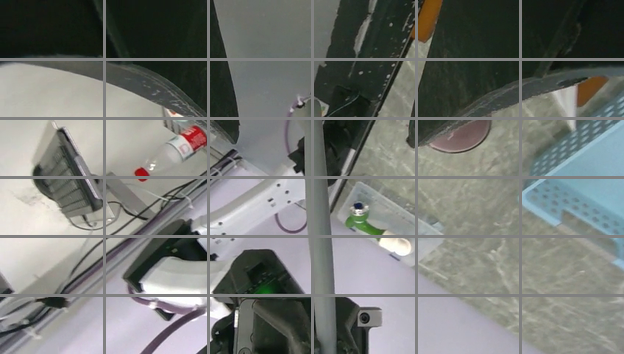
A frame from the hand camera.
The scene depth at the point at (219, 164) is 83.9 cm.
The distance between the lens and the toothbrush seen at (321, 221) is 12.4 cm.
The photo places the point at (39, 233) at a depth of 67.7 cm.
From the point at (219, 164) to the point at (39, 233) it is 40.9 cm.
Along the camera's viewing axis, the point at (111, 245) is 70.5 cm out.
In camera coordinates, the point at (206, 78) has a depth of 10.5 cm.
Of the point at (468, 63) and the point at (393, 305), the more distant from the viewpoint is the point at (393, 305).
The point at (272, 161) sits 80.6 cm from the camera.
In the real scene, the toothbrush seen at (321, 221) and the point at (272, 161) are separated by 69.2 cm, point to point.
